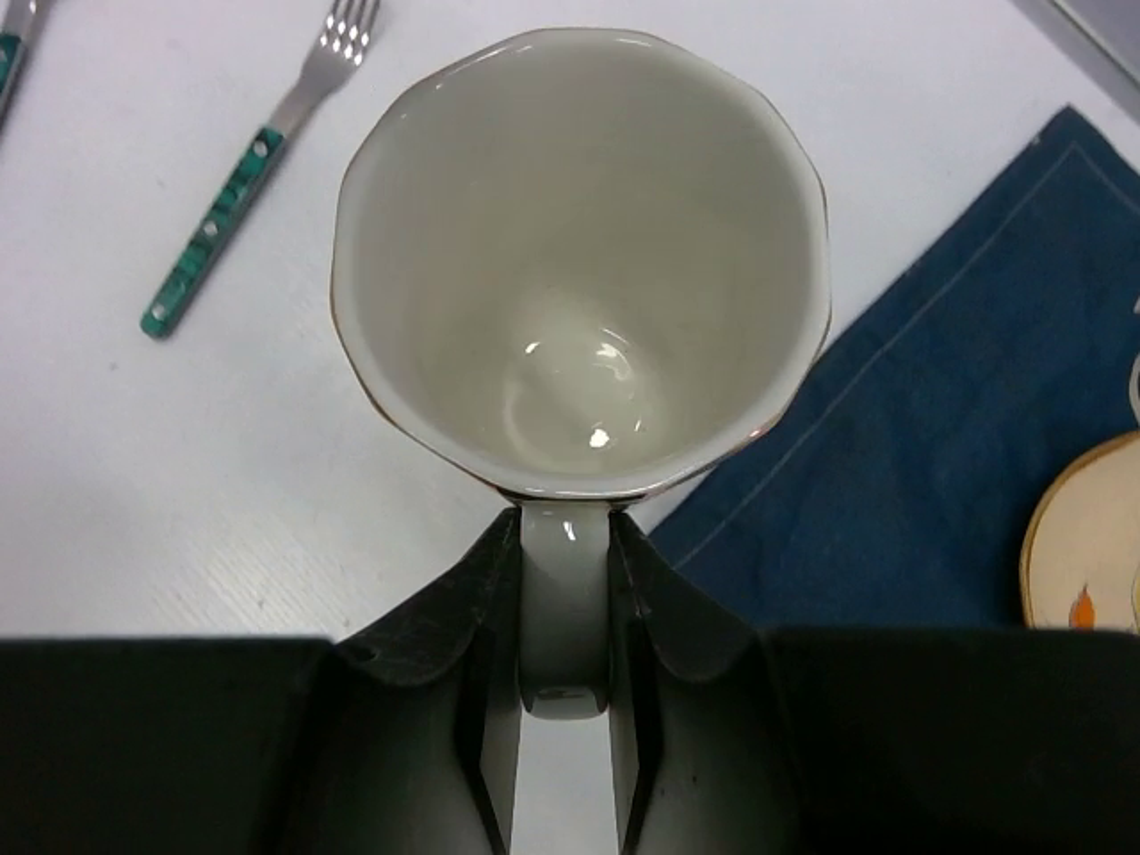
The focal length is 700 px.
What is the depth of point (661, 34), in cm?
37.7
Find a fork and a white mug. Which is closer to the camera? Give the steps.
Fork: at (339, 52), depth ≈ 35.7 cm
White mug: at (583, 301), depth ≈ 16.2 cm
Depths: 16.2 < 35.7
Answer: white mug
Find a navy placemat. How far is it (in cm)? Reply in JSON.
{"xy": [880, 508], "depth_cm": 34.4}
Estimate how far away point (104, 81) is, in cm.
34.3
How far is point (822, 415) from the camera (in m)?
0.349
